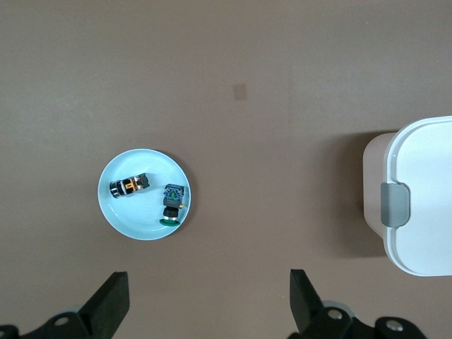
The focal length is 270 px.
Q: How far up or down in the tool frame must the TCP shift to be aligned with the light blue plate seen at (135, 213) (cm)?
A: 5.6 cm down
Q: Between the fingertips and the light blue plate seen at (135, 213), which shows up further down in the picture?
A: The fingertips
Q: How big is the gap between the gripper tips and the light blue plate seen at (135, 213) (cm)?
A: Around 43.2 cm
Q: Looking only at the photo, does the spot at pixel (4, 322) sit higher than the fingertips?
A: No
